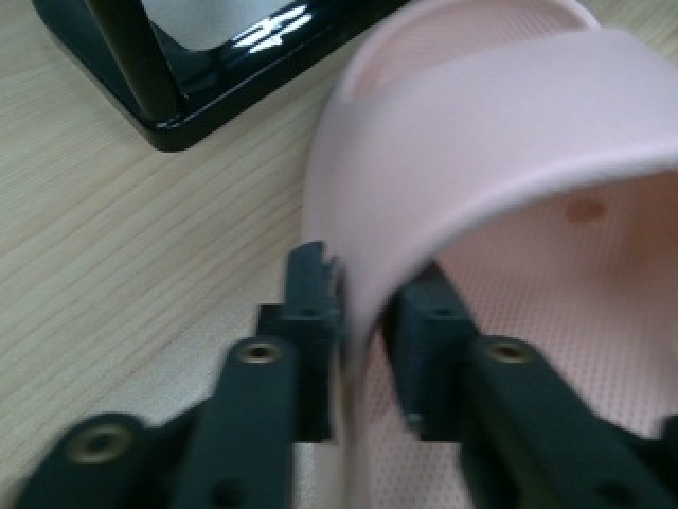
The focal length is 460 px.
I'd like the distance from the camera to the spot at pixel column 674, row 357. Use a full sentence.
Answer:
The z-distance from the camera to the spot at pixel column 674, row 357 is 0.118 meters.
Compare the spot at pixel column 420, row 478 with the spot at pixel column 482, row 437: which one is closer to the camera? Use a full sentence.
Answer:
Between the spot at pixel column 420, row 478 and the spot at pixel column 482, row 437, the one more in the foreground is the spot at pixel column 482, row 437.
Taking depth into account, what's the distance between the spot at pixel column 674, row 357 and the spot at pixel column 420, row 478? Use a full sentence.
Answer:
The vector from the spot at pixel column 674, row 357 to the spot at pixel column 420, row 478 has a length of 0.069 meters.
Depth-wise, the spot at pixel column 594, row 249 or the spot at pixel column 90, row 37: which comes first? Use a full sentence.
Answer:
Of the spot at pixel column 594, row 249 and the spot at pixel column 90, row 37, the shallower in depth is the spot at pixel column 594, row 249.
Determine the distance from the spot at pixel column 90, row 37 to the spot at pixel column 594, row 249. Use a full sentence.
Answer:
The direct distance between the spot at pixel column 90, row 37 and the spot at pixel column 594, row 249 works out to 0.229 meters.
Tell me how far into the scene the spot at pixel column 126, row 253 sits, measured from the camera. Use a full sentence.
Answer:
The distance between the camera and the spot at pixel column 126, row 253 comes out to 0.166 meters.
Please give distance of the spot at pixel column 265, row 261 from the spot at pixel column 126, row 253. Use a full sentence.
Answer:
Measured point to point, the spot at pixel column 265, row 261 and the spot at pixel column 126, row 253 are 0.053 meters apart.
